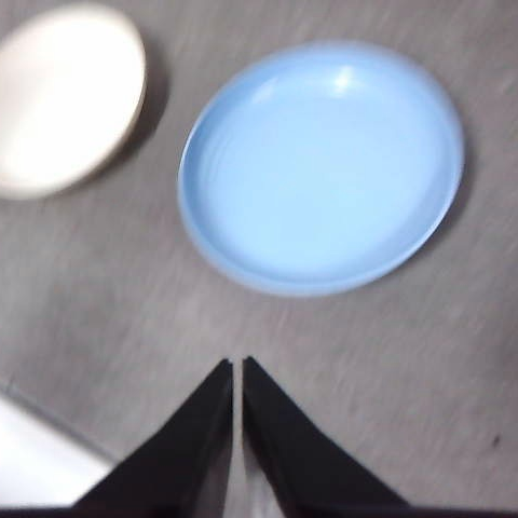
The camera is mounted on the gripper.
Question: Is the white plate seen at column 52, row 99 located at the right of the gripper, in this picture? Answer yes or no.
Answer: No

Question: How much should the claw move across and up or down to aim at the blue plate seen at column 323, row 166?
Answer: 0.066 metres right / 0.004 metres up

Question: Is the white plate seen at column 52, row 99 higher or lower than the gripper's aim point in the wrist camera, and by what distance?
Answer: 0.044 metres up

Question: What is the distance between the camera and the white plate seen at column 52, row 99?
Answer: 0.470 metres

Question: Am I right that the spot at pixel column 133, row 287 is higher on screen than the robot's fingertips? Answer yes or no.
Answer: Yes

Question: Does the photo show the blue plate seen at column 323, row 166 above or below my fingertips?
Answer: Above

